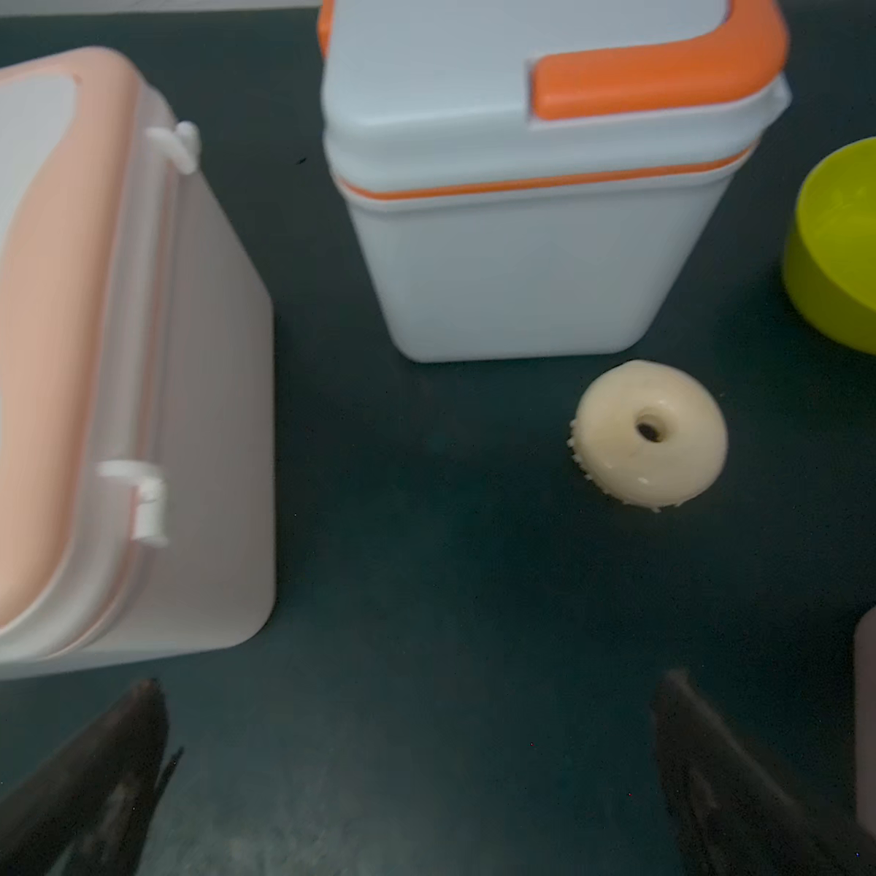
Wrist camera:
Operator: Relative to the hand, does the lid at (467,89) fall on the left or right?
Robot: right
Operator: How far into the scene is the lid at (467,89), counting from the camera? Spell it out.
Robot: sixteen centimetres
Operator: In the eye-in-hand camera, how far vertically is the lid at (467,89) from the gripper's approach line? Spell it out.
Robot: eleven centimetres up
